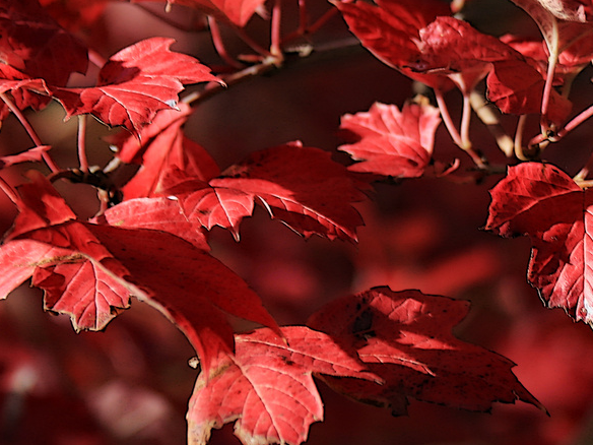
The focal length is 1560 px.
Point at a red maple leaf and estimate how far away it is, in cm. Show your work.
Location: (116, 270)
Edges: (0, 244), (270, 316)
Apparent size = √((270 - 0)² + (316 - 244)²) = 279 px
True size ≈ 8.6 cm
Depth = focal length · true size / apparent size = 1560 · 8.6 / 279 = 48.1 cm
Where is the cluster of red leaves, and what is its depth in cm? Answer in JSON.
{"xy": [432, 39], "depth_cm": 50.4}
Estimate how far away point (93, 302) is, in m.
0.47
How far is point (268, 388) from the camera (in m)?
0.49
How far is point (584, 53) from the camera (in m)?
0.52
